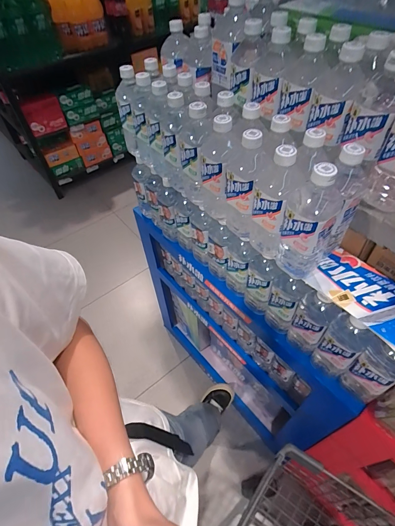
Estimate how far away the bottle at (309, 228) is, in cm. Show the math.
Opposite edges: (330, 162), (287, 274)
Physical size ≈ 18.5 cm
Size in pixels = √((330 - 287)² + (274 - 162)²) = 120 px
Focal length ≈ 300 px
Depth = focal length · physical size / size in pixels = 300 · 18.5 / 120 = 46.2 cm
